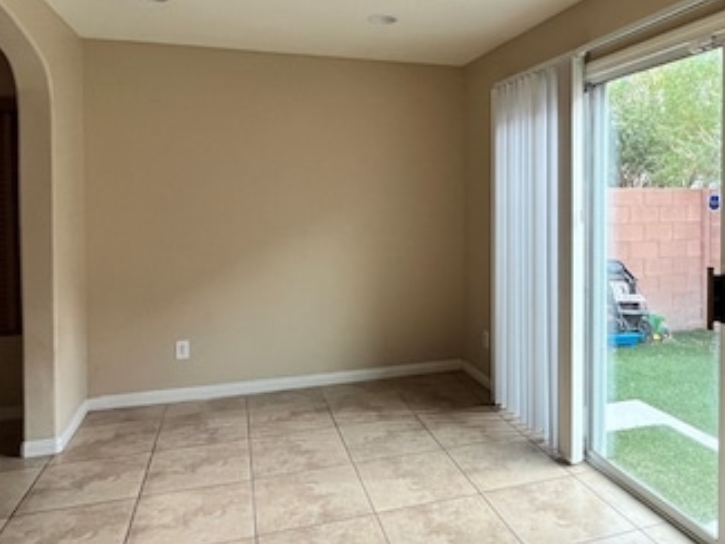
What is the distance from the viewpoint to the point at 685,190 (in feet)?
7.00

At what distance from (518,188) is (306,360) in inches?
81.8

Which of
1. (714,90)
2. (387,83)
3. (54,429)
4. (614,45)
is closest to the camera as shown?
(714,90)

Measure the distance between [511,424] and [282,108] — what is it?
2.71 meters

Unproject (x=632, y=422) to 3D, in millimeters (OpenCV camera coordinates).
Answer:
(1399, 757, 2722)

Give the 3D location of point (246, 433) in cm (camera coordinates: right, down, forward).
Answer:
(-65, 94, 355)

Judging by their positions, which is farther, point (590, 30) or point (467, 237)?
point (467, 237)

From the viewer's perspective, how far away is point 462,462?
3.00 metres

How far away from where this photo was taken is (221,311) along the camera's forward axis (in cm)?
414

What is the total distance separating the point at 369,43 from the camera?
3.64 meters

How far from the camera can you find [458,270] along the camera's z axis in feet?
14.6

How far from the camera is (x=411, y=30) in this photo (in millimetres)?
3289

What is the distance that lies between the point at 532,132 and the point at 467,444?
185 cm

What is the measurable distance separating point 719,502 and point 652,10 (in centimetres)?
200

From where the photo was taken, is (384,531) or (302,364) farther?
(302,364)

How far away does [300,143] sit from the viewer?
160 inches

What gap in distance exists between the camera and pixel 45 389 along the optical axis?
3347mm

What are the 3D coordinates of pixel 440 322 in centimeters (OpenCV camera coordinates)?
(68, 38, 446)

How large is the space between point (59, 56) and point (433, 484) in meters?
3.12

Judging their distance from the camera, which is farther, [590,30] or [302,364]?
[302,364]

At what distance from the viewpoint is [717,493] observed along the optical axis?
2082 mm

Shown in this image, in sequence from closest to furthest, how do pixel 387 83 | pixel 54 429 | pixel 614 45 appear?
pixel 614 45 → pixel 54 429 → pixel 387 83

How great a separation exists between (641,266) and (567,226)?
0.47 metres
